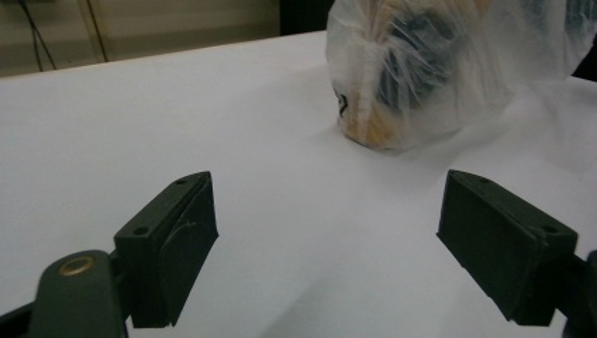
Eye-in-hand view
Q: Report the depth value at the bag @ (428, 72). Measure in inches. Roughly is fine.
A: 9 inches
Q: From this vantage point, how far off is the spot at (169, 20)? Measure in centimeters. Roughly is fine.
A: 150 centimeters
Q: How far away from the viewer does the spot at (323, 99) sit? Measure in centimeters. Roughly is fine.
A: 34 centimeters
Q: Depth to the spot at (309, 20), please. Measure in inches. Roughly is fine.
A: 60 inches
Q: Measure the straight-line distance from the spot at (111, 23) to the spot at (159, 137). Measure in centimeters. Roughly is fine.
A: 141 centimeters
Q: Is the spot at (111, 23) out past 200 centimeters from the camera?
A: Nope
